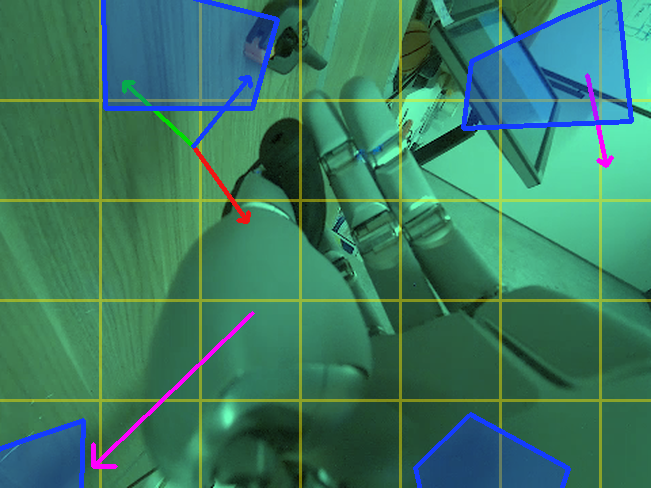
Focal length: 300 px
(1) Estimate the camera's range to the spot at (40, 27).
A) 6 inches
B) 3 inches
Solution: A
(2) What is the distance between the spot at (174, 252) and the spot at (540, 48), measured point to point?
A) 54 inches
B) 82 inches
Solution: B
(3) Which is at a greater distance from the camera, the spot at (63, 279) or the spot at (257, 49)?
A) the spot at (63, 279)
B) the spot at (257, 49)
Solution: B
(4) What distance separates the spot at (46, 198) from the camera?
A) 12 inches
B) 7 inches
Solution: B
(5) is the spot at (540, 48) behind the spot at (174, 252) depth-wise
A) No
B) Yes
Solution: B
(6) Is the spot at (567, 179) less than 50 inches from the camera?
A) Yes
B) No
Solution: B
